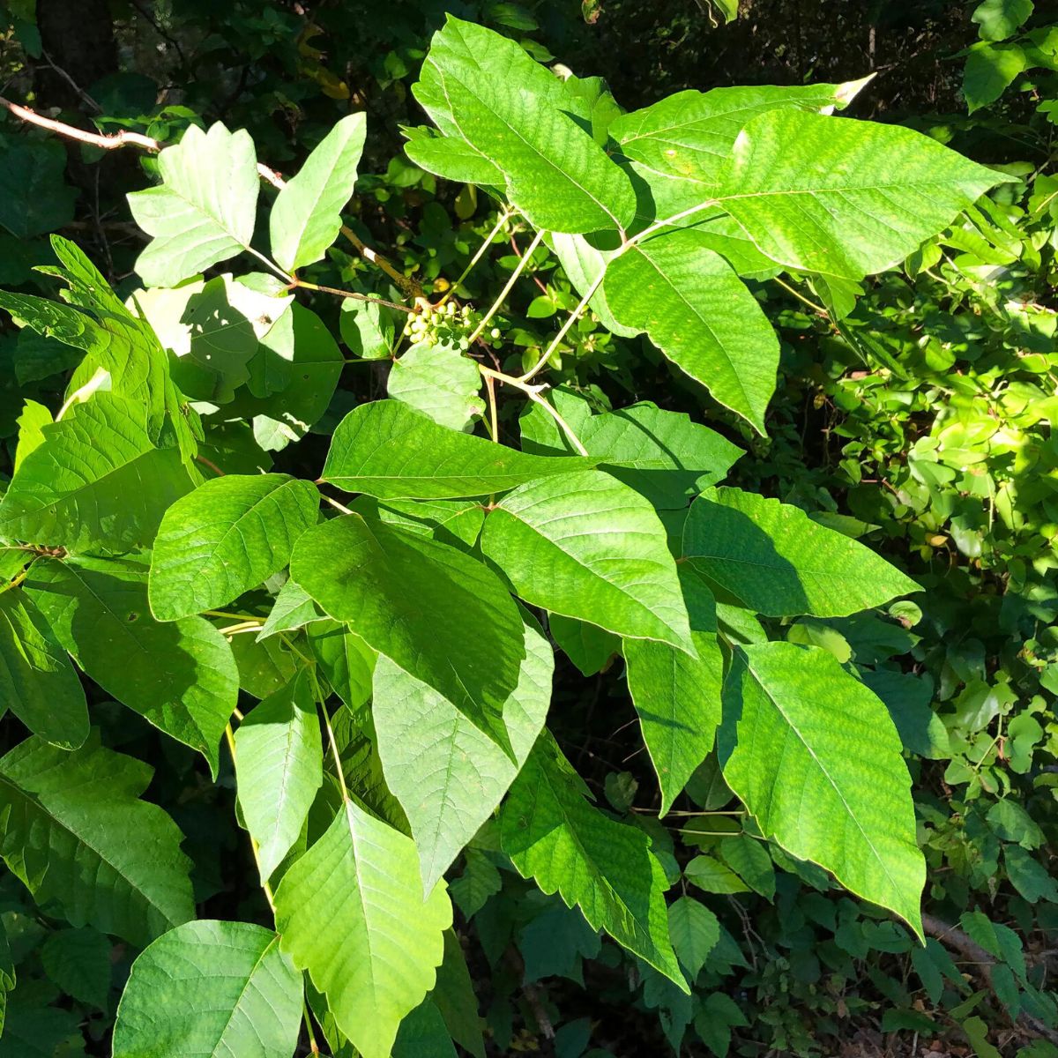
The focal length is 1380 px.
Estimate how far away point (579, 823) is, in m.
0.51
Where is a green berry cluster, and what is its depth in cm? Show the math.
Location: (449, 326)
Edge pixels: (407, 322), (502, 332)
Span in the image = sqrt((502 - 407)**2 + (332 - 322)**2) = 96 px
Real span ~ 4.3 cm
Distance = focal length * real span / span in the image = 1380 * 4.3 / 96 = 61.8 cm
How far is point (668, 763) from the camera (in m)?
0.48
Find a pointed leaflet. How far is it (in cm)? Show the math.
Location: (822, 771)
Edge pixels: (744, 646), (920, 935)
Span in the image = sqrt((920 - 744)**2 + (935 - 646)**2) = 338 px
Real span ~ 11.8 cm
Distance = focal length * real span / span in the image = 1380 * 11.8 / 338 = 48.2 cm
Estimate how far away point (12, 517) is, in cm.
43.3
